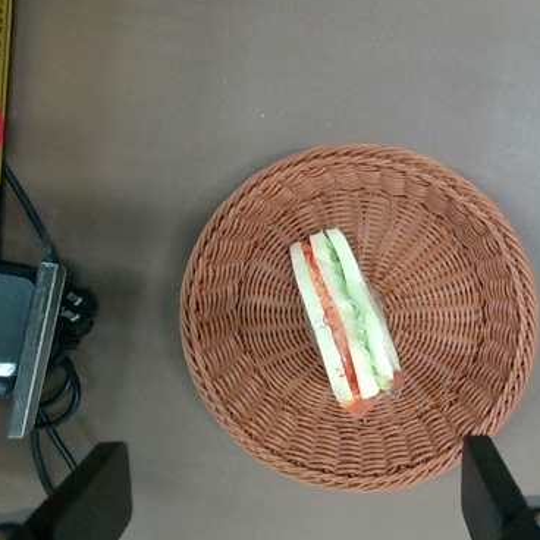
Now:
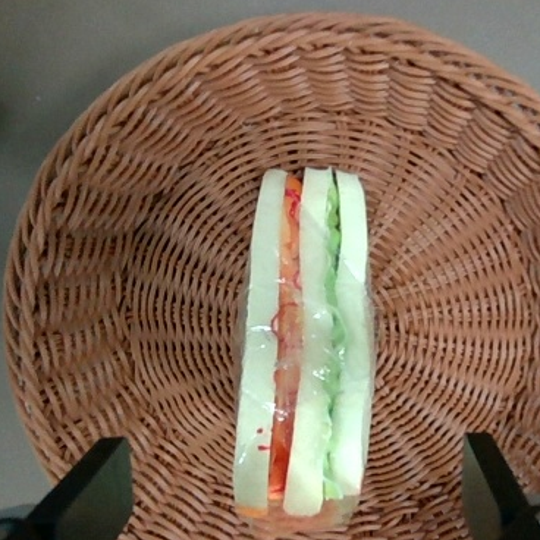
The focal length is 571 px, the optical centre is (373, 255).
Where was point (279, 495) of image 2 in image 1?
[358, 394]
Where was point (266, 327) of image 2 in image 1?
[321, 323]
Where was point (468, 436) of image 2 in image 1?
on the gripper
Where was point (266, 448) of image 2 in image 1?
[343, 375]
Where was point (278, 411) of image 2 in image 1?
[343, 358]
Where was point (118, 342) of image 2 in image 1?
[252, 371]
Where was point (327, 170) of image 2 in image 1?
[320, 232]
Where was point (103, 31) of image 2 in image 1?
[173, 209]
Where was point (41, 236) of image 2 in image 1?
[195, 329]
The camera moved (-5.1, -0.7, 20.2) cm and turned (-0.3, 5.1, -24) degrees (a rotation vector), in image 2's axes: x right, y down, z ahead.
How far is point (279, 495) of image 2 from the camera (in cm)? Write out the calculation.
In image 1: (358, 394)
Lens distortion: small
With the camera's turn undone = (358, 394) rotated by (0.3, -5.1, 24) degrees = (253, 364)
Disparity in y = 364 - 495 = -131 px
Pixels from centre = 364 - 255 = 109 px
Depth = (focal length * move down - pixels from centre * move ahead) / disparity = (571 * (-0.7) - 109 * 20.2) / (-131) = (-399.7 - 2201.8) / (-131) = -2601.5 / (-131) = 19.9 cm
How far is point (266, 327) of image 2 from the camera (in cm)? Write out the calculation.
In image 1: (321, 323)
Lens distortion: small
With the camera's turn undone = (321, 323) rotated by (0.3, -5.1, 24) degrees = (248, 283)
Disparity in y = 283 - 327 = -44 px
Pixels from centre = 283 - 255 = 28 px
Depth = (focal length * move down - pixels from centre * move ahead) / disparity = (571 * (-0.7) - 28 * 20.2) / (-44) = (-399.7 - 565.6) / (-44) = -965.3 / (-44) = 21.9 cm
